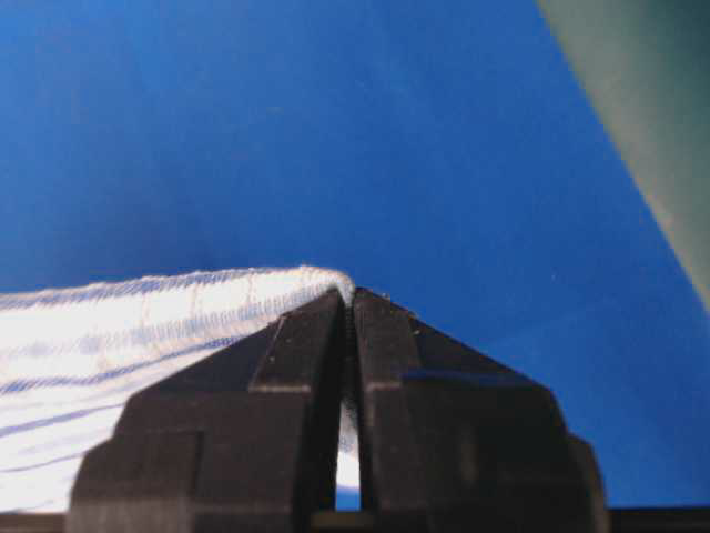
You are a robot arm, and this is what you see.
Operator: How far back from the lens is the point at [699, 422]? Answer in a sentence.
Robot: The range from the camera to the point at [699, 422] is 13.2 inches.
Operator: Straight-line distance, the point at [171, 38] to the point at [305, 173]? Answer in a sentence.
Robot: Between the point at [171, 38] and the point at [305, 173], the distance is 4.6 inches.
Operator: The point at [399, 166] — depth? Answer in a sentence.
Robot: The camera is separated from the point at [399, 166] by 15.0 inches.
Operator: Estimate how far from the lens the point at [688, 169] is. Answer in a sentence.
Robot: From the lens, the point at [688, 169] is about 14.9 inches away.
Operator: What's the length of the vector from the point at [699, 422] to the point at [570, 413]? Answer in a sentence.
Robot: The vector from the point at [699, 422] to the point at [570, 413] has a length of 2.4 inches.
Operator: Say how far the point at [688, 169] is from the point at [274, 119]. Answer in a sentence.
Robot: Measured in 3D, the distance from the point at [688, 169] to the point at [274, 119] is 8.7 inches.
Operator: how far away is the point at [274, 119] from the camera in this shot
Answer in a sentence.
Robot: The point at [274, 119] lies at roughly 15.3 inches from the camera.
